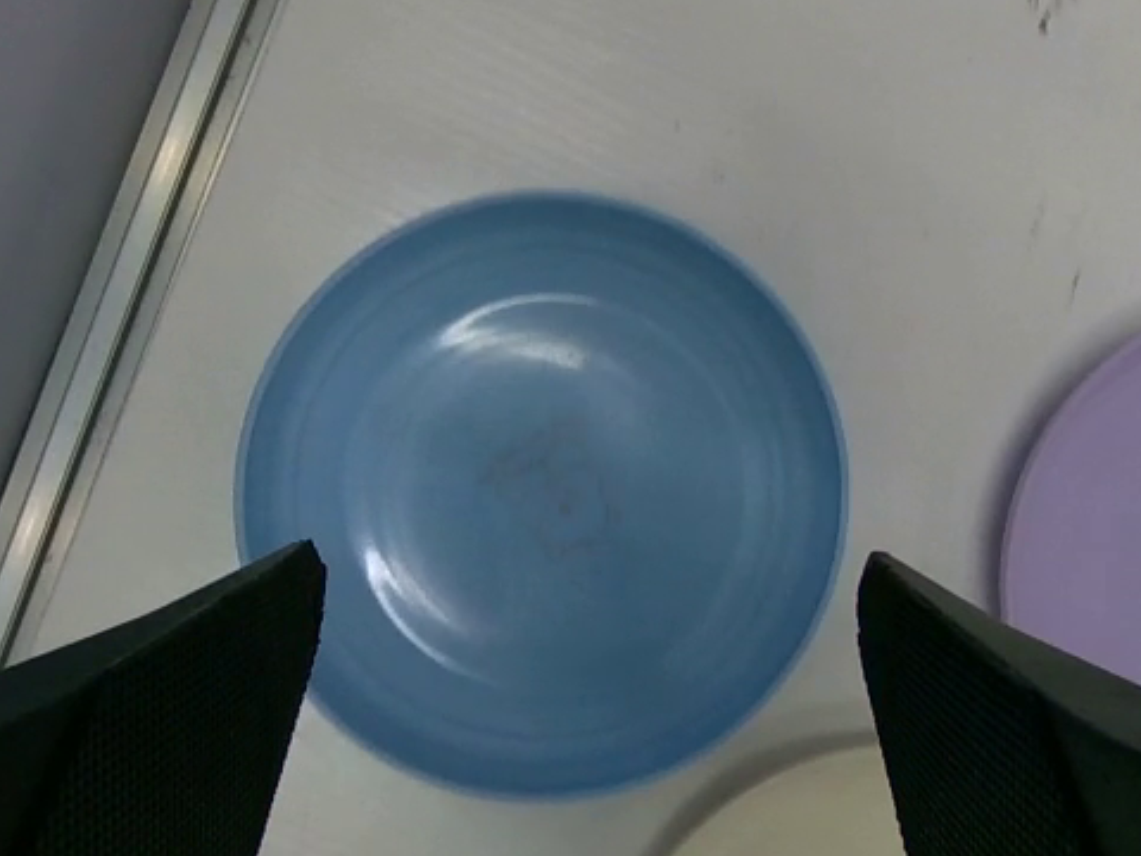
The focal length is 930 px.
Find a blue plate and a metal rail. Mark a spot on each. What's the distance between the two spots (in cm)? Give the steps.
Blue plate: at (543, 483), depth: about 32.1 cm
Metal rail: at (153, 260), depth: about 31.9 cm
Difference across the image: about 15.5 cm
Depth difference = 32.1 - 31.9 = 0.2 cm
Distance = sqrt(difference across the image^2 + depth difference^2) = sqrt(15.5^2 + 0.2^2) = 15.5 cm
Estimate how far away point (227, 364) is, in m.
0.312
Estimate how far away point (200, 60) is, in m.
0.317
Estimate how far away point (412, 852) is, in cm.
32.8
